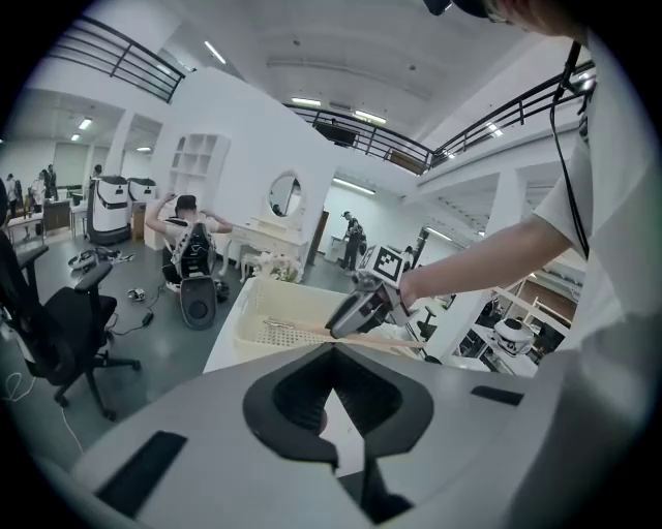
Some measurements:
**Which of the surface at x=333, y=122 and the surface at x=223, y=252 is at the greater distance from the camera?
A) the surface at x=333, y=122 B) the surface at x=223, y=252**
A) the surface at x=333, y=122

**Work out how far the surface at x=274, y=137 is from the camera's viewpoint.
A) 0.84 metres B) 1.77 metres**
B) 1.77 metres

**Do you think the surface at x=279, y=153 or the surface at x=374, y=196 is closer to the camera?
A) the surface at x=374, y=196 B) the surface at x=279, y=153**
B) the surface at x=279, y=153

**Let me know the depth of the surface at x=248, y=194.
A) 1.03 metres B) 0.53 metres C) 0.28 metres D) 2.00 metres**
D) 2.00 metres

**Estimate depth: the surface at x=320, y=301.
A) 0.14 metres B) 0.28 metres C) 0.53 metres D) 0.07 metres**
C) 0.53 metres

